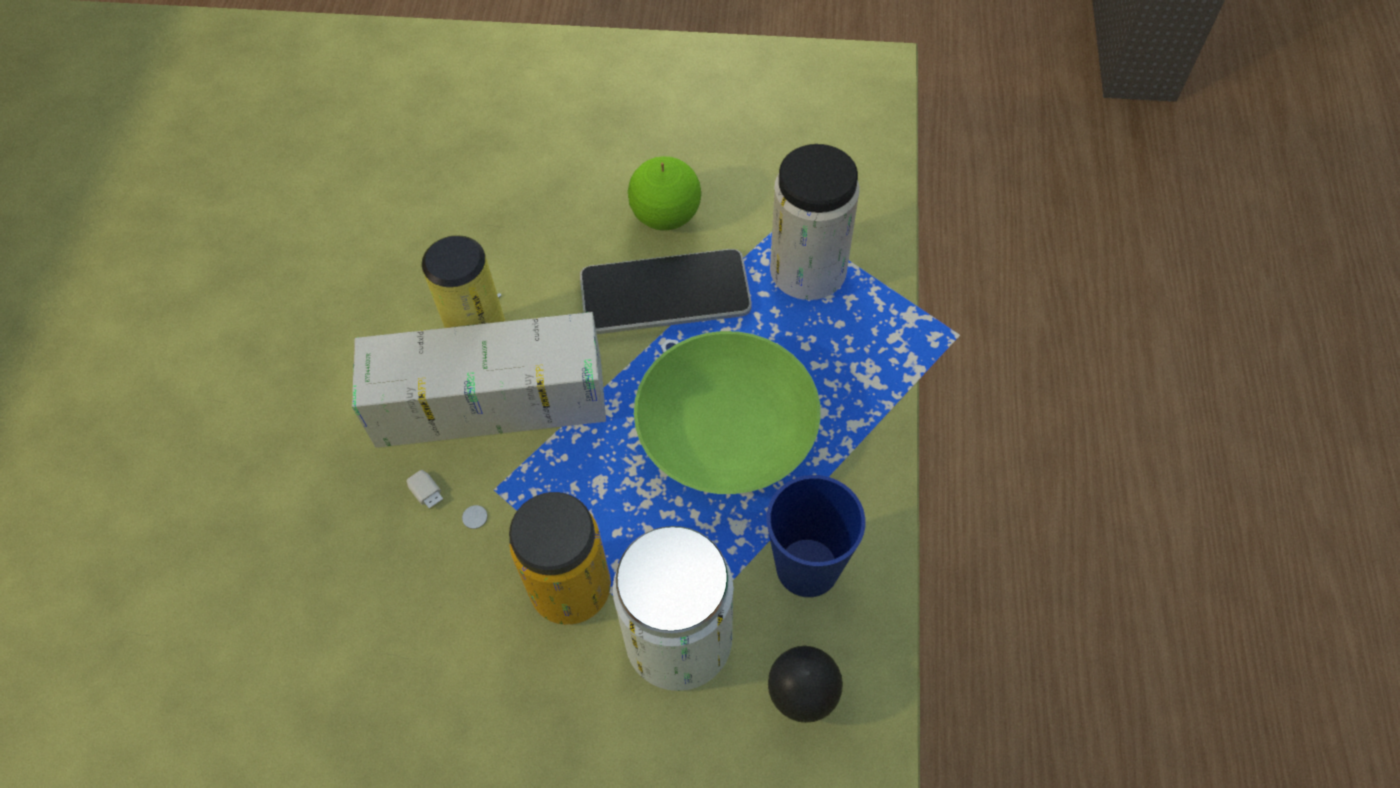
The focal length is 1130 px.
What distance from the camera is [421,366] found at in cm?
95.1

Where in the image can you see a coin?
(474, 517)

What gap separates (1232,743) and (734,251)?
107.0cm

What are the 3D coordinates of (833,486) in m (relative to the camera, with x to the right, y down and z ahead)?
(0.103, 0.071, 0.869)

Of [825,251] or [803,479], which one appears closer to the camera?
[803,479]

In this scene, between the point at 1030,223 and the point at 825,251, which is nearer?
the point at 825,251

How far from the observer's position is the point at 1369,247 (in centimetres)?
200.5

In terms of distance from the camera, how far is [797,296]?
1059 millimetres

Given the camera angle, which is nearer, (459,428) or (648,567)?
(648,567)

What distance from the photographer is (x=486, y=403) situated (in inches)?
37.56

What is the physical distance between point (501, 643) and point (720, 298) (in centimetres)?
37.3

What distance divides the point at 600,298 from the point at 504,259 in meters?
0.111

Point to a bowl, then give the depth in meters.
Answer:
(727,412), 1.004 meters

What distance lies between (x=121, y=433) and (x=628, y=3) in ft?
5.358

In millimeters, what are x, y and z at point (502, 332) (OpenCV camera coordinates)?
(-169, -53, 967)

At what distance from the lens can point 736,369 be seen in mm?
1020

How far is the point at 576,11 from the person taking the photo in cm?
234.7

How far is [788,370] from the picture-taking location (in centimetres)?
100.2

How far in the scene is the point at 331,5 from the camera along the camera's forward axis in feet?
7.777
